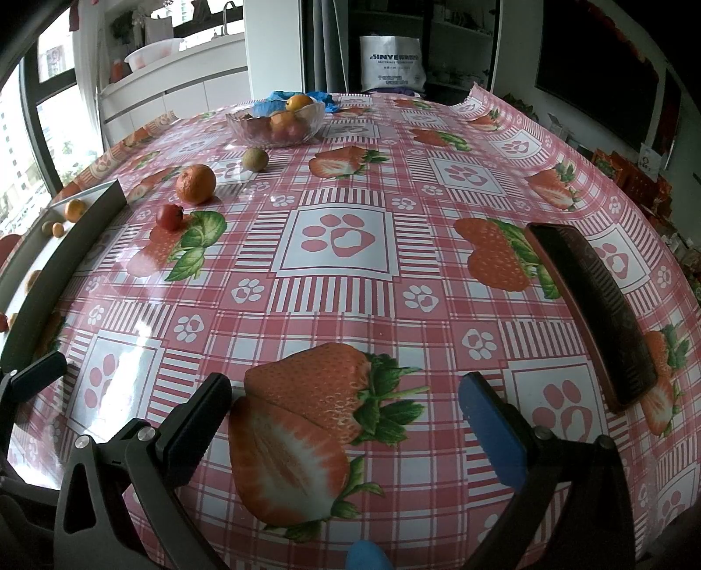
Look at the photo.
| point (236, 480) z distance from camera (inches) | 3.4 |
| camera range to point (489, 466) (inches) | 3.4 |
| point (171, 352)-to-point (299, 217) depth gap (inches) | 2.6 |
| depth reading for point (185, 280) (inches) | 6.0 |
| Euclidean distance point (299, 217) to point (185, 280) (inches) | 3.6 |
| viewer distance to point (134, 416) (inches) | 3.9 |
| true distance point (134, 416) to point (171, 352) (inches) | 1.7 |
